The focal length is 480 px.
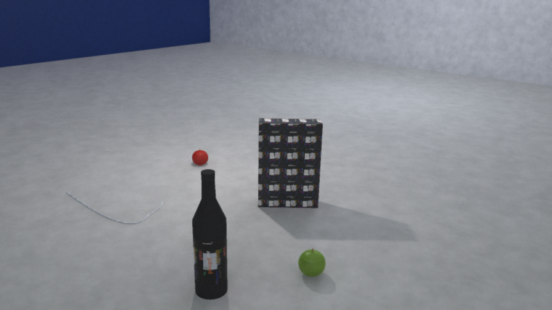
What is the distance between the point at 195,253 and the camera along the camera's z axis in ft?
3.523

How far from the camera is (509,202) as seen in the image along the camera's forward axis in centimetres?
162.1

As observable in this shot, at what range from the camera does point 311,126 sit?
1.455 meters

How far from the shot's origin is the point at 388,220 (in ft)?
4.861

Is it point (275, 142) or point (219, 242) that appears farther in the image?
point (275, 142)

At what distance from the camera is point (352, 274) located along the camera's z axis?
1.208 metres

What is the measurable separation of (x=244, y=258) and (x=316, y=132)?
446mm

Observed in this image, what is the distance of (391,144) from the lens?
85.29 inches

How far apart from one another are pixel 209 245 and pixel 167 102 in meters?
1.892

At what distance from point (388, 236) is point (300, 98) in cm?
168.9

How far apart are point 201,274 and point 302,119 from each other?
61.4 cm

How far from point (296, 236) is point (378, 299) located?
0.335 metres

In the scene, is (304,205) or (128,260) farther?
(304,205)

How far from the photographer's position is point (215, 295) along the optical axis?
109.9cm

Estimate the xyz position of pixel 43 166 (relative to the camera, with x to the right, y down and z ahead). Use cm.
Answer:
(-88.9, 4.4, 183.7)

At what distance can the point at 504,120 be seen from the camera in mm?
2585

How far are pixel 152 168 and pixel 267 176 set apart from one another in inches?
21.76

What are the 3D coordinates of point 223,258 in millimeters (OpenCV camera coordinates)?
(-117, 233, 1083)

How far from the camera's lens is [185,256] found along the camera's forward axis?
1266mm

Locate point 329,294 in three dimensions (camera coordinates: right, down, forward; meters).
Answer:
(0.126, 0.327, 1.128)

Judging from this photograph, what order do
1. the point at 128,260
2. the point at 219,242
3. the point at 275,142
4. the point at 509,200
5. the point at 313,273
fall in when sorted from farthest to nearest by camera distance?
1. the point at 509,200
2. the point at 275,142
3. the point at 128,260
4. the point at 313,273
5. the point at 219,242

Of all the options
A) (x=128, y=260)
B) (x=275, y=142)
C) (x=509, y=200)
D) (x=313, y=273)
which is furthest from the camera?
(x=509, y=200)
